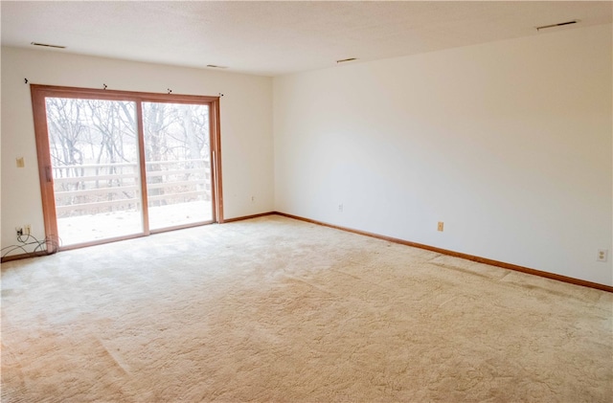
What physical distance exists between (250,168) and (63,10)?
3814 millimetres

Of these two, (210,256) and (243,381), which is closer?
(243,381)

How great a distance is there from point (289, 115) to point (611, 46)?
4156 millimetres

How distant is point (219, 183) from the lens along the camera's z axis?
20.1ft

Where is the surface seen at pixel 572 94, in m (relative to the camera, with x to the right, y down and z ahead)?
(2.38, -0.96, 3.51)

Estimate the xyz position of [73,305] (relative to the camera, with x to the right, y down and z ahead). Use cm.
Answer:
(-193, 86, 325)

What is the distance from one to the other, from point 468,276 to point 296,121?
3.56 metres

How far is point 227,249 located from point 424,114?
2850 millimetres

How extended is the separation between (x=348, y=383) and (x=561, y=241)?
8.91ft

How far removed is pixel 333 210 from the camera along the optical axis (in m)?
5.89

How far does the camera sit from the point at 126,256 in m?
4.56

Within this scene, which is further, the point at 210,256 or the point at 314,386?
the point at 210,256

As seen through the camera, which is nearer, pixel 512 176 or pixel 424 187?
pixel 512 176

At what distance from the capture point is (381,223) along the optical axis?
17.2 feet

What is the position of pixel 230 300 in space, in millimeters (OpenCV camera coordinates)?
(-649, 841, 3346)

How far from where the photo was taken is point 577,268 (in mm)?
3658

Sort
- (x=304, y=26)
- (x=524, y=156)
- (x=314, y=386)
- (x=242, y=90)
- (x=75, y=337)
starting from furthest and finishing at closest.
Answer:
(x=242, y=90)
(x=524, y=156)
(x=304, y=26)
(x=75, y=337)
(x=314, y=386)

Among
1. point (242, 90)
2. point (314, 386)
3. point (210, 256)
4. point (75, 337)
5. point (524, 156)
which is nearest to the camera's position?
point (314, 386)

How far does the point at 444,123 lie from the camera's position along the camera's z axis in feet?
14.5

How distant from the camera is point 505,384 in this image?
222 cm

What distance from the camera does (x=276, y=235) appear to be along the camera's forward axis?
5.46 meters

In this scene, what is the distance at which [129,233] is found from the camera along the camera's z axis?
17.6 ft

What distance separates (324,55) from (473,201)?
93.5 inches
